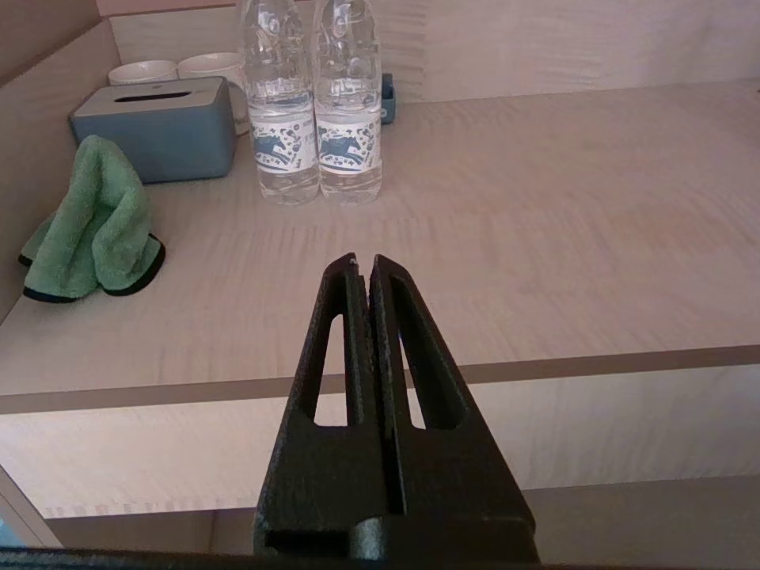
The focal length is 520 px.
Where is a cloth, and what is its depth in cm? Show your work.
Position in the image: (93, 248)
Opposite edges: (67, 301), (137, 175)
Size in pixels = √((137 − 67)² + (301 − 175)²) = 144 px
Physical size ≈ 12.2 cm
Distance = focal length × physical size / size in pixels = 520 × 12.2 / 144 = 44.1 cm
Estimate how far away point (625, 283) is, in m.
0.41
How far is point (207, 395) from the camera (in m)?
0.36
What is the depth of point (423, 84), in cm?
73.7
